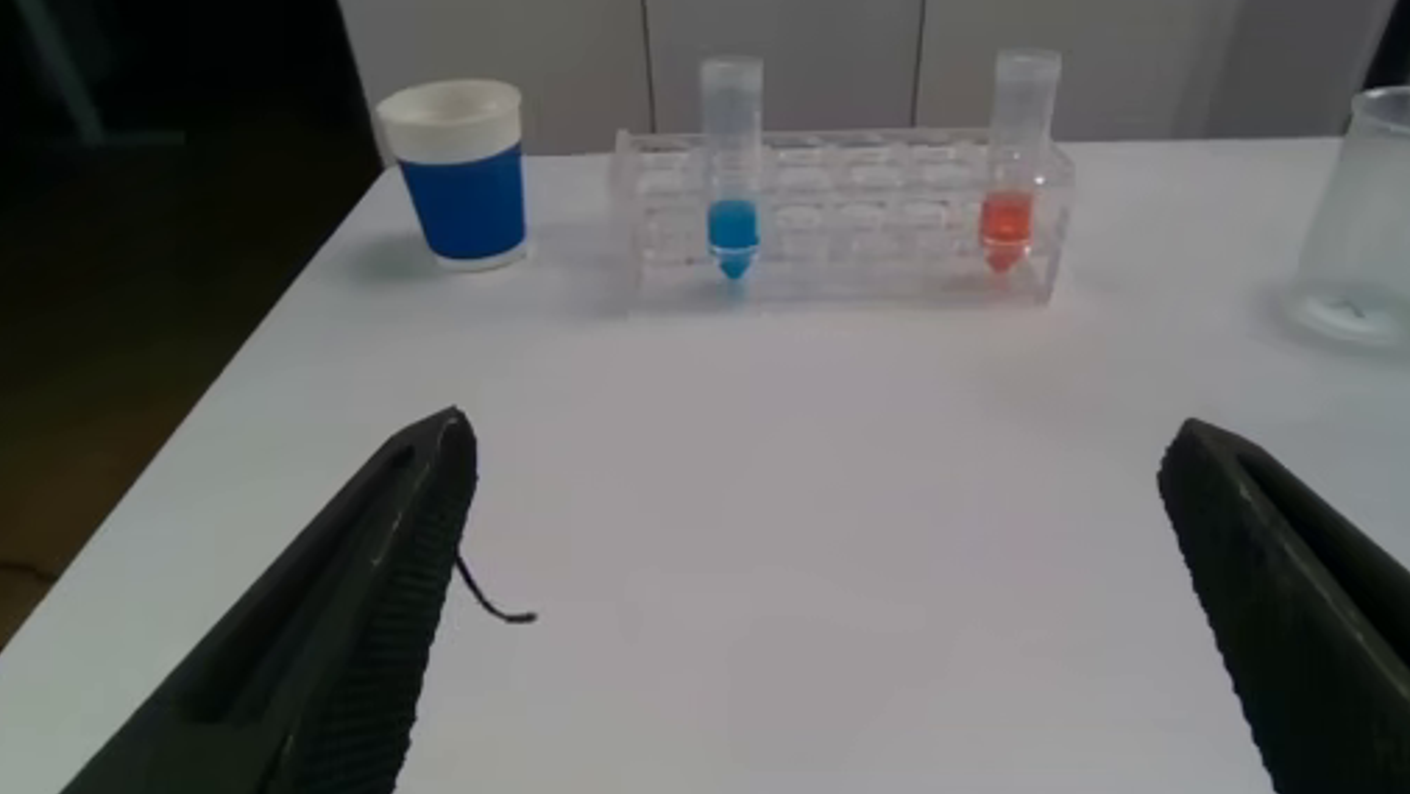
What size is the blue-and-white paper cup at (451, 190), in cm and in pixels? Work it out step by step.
Physical size ≈ 10.8 cm
Edge pixels: (447, 81), (455, 268)
Apparent size = √((455 - 447)² + (268 - 81)²) = 187 px
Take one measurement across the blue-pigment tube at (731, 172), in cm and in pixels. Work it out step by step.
Physical size ≈ 11.0 cm
Edge pixels: (731, 57), (731, 277)
Apparent size = 277 - 57 = 220 px
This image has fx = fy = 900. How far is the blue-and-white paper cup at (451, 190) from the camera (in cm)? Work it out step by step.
Distance from the camera = focal length × physical size / apparent size = 900 × 10.8 / 187 = 52.0 cm
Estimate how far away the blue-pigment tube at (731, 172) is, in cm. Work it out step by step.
Distance from the camera = focal length × physical size / apparent size = 900 × 11.0 / 220 = 45.0 cm
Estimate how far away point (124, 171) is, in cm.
278.5
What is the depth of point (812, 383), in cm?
43.6
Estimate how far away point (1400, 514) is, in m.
0.358
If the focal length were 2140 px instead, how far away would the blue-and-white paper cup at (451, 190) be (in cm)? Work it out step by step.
Distance from the camera = focal length × physical size / apparent size = 2140 × 10.8 / 187 = 123.6 cm
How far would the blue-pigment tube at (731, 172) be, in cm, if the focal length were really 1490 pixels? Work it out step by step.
Distance from the camera = focal length × physical size / apparent size = 1490 × 11.0 / 220 = 74.5 cm
